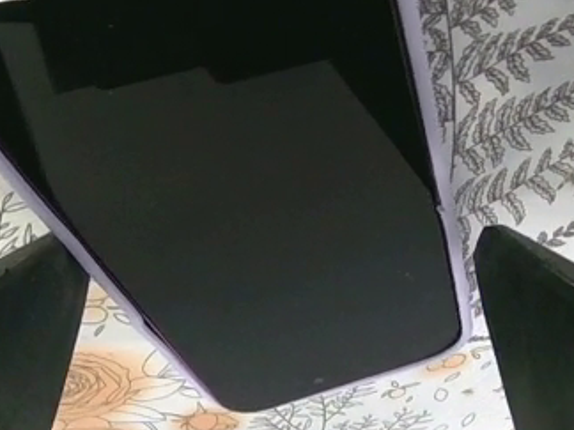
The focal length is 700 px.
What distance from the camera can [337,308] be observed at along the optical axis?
0.559ft

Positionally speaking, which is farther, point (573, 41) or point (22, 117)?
point (573, 41)

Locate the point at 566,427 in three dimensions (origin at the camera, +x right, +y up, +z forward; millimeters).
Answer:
(41, -31, 105)

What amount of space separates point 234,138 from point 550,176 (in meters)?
0.09

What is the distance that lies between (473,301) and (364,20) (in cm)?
12.2

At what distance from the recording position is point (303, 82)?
116 millimetres

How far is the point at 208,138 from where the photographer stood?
0.12 meters

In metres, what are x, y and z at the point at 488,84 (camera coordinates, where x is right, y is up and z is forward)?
(0.041, 0.027, 0.141)

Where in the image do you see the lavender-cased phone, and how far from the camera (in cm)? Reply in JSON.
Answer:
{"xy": [208, 145], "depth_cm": 12.3}

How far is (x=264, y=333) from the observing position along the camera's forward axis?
0.17 m

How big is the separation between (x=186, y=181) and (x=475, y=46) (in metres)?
0.06

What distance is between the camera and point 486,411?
0.28m

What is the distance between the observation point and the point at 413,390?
249mm

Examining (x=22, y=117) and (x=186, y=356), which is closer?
(x=22, y=117)

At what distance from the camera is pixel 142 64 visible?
108 mm

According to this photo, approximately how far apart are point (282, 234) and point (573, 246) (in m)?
0.10

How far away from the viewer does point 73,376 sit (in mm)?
199

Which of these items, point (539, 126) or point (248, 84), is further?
point (539, 126)
